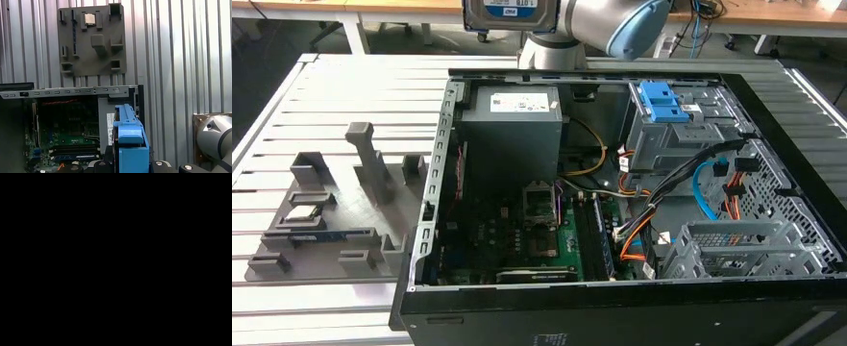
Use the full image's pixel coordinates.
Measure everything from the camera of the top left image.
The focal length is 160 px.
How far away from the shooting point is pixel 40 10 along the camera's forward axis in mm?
523

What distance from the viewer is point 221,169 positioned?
361 millimetres

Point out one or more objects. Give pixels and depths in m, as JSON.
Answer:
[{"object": "grey parts tray", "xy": [91, 38], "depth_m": 0.376}, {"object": "ribbed worktop", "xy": [183, 52], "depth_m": 0.523}]

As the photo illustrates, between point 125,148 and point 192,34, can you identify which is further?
point 192,34

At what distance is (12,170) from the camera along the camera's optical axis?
437mm

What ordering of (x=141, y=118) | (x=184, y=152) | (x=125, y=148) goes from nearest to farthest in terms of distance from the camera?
(x=125, y=148) < (x=141, y=118) < (x=184, y=152)

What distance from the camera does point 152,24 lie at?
20.59 inches

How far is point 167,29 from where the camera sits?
52.3cm

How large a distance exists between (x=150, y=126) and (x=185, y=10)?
39.6cm

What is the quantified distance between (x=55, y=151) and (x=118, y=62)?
339 millimetres

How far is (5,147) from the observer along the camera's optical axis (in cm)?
40.2

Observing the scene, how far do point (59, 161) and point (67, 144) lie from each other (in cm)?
5.5

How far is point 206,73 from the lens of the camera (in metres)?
0.523

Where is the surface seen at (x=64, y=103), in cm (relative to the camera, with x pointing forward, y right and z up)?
(50.4, -16.1, -5.4)

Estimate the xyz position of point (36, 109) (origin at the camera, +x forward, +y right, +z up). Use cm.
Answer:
(47.4, -23.5, -6.7)

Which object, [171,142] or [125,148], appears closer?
[125,148]

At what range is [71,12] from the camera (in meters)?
0.511

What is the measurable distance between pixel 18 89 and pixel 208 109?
0.555 metres
